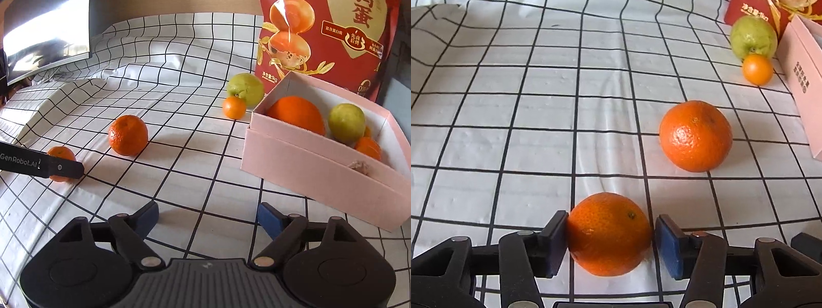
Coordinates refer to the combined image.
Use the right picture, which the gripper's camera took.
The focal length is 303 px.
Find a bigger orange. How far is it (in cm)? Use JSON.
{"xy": [695, 136], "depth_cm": 17.5}
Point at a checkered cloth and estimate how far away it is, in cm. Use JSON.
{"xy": [489, 107], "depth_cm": 22.0}
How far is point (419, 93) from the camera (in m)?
0.22
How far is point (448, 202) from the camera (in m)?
0.17
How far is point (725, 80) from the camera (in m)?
0.29
